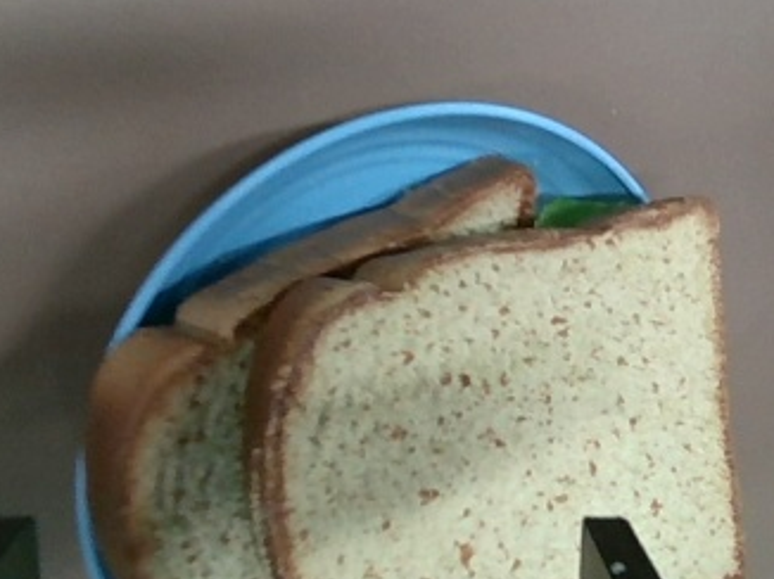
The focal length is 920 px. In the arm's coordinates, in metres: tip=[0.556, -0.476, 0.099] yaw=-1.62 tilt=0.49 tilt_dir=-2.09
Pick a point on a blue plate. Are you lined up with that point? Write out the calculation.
Blue plate: at (316, 179)
Spot straight below the gripper: (211, 375)
Gap right in the image ≈ 0.040 m
Gap up in the image ≈ 0.036 m
Image right, in the arm's axes = (cos(yaw), sin(yaw)) = (cos(-1.62), sin(-1.62)) = (-0.049, -0.999)
Image up, in the arm's axes = (-sin(yaw), cos(yaw)) = (0.999, -0.049)
Move = gap right × image right + gap up × image up = 0.040 × (-0.049, -0.999) + 0.036 × (0.999, -0.049) = (0.034, -0.042) m
Goal = tip + move = (0.556, -0.476) + (0.034, -0.042) = (0.590, -0.518) m
Length of the move = √(0.034² + (-0.042)²) = 0.054 m
Lined up (within 0.02 m)? 0.054 ≥ 0.02, so no
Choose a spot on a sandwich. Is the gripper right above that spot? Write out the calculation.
Sandwich: at (495, 440)
Spot straight below the gripper: (211, 375)
Gap right in the image ≈ 0.064 m
Gap up in the image ≈ -0.022 m
Image right, in the arm's axes = (cos(yaw), sin(yaw)) = (cos(-1.62), sin(-1.62)) = (-0.049, -0.999)
Image up, in the arm's axes = (-sin(yaw), cos(yaw)) = (0.999, -0.049)
Move = gap right × image right + gap up × image up = 0.064 × (-0.049, -0.999) + (-0.022) × (0.999, -0.049) = (-0.025, -0.063) m
Goal = tip + move = (0.556, -0.476) + (-0.025, -0.063) = (0.531, -0.539) m
Length of the move = √((-0.025)² + (-0.063)²) = 0.068 m
Lined up (within 0.02 m)? 0.068 ≥ 0.02, so no
